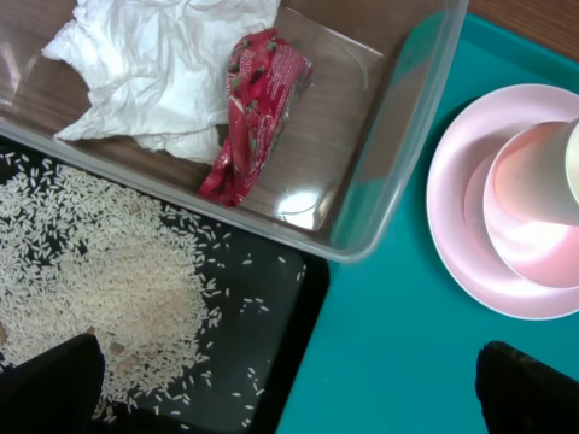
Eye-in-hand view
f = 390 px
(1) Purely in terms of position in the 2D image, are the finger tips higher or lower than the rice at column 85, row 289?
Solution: Lower.
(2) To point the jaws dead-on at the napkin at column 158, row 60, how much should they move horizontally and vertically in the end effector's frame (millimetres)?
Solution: 89 mm to the left / 52 mm up.
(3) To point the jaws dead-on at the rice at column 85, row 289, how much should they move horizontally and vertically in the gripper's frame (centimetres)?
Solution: 15 cm to the left / 10 cm down.
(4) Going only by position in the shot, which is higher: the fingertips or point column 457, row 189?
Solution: Point column 457, row 189.
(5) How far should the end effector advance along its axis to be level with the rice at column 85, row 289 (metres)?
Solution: 0.16 m.
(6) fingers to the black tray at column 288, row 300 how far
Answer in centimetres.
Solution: 21 cm.
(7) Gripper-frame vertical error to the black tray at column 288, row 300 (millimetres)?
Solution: 119 mm down.
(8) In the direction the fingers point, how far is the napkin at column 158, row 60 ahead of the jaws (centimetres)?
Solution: 21 cm.
